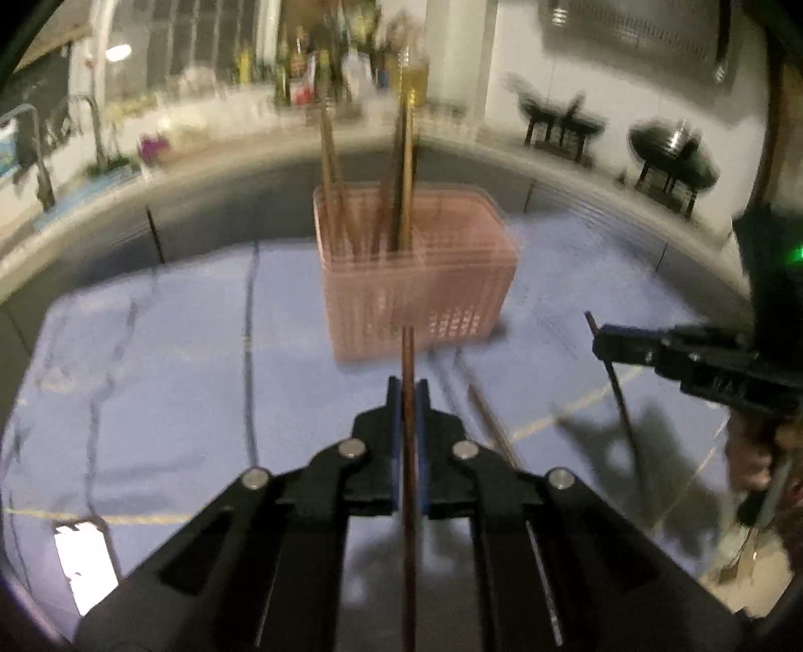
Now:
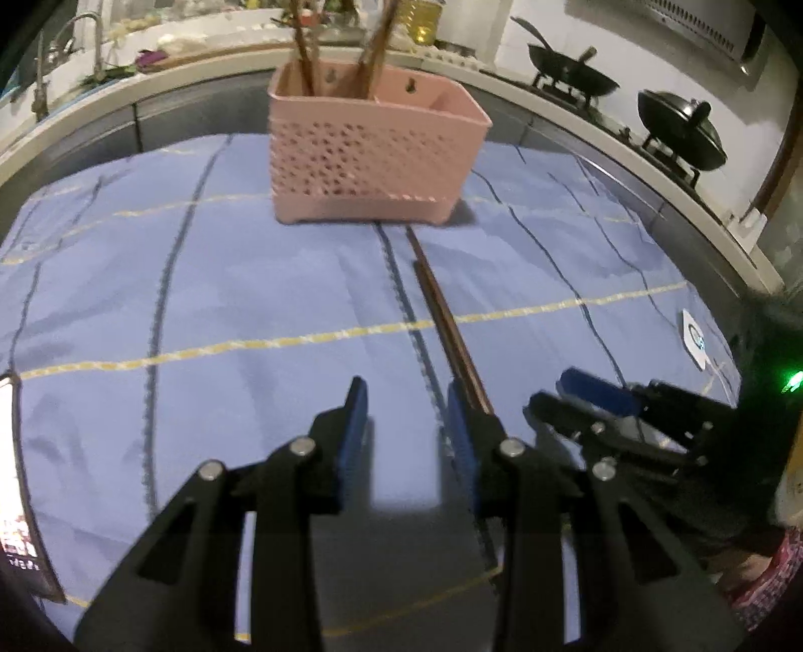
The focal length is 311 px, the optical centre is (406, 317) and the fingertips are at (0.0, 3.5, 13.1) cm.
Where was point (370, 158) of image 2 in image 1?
[420, 307]
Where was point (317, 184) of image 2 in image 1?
[372, 335]
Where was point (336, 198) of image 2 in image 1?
[390, 342]
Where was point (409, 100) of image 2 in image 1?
[436, 225]
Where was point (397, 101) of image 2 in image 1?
[429, 236]
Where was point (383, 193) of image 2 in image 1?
[432, 329]
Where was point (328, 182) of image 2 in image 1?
[382, 331]
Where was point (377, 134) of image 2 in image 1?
[425, 288]
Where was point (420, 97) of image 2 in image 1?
[447, 220]
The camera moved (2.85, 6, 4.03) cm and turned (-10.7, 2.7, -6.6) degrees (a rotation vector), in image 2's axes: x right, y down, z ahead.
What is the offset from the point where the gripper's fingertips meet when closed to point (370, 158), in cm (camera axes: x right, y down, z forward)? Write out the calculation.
In image 1: (420, 307)
Lens distortion: too large to triangulate
Depth ≈ 19.8 cm
Right of the camera ≈ -2.5 cm
Down from the camera ≈ -11.3 cm
Offset = (right, down, depth) - fingertips = (-2.5, -11.3, 19.8) - (0.0, 3.5, 13.1) = (-2.5, -14.8, 6.7) cm
Between the fingers? no
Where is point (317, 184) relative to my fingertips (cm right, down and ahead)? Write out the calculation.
In image 1: (372, 335)
Lens distortion: too large to triangulate
Depth ≈ 20.4 cm
Right of the camera ≈ -6.5 cm
Down from the camera ≈ -9.6 cm
Offset = (right, down, depth) - fingertips = (-6.5, -9.6, 20.4) - (0.0, 3.5, 13.1) = (-6.5, -13.1, 7.3) cm
Between the fingers? no
